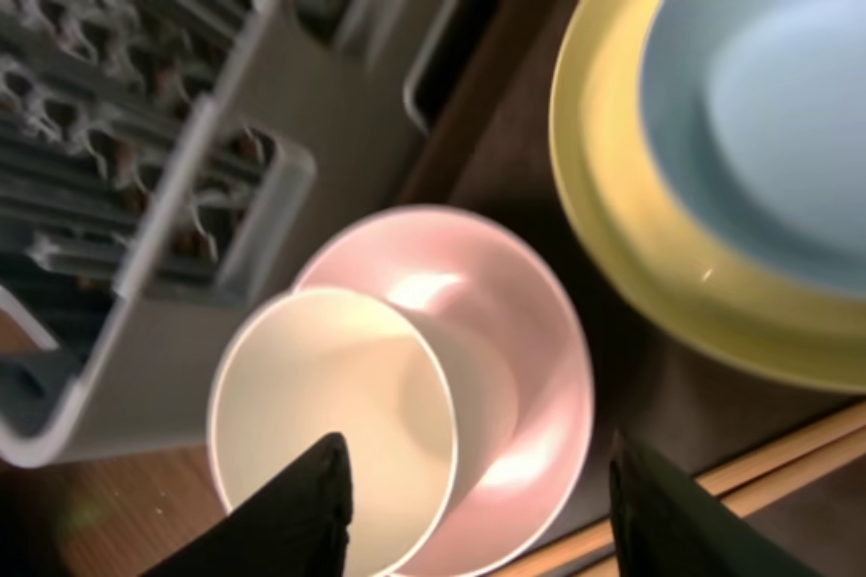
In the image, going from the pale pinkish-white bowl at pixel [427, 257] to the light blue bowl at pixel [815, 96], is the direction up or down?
up

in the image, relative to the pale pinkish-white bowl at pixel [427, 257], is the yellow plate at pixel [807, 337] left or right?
right

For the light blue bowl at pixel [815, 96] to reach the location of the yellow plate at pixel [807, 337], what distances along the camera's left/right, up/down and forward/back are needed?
0.9 cm left; 8.0 cm down; 0.9 cm back

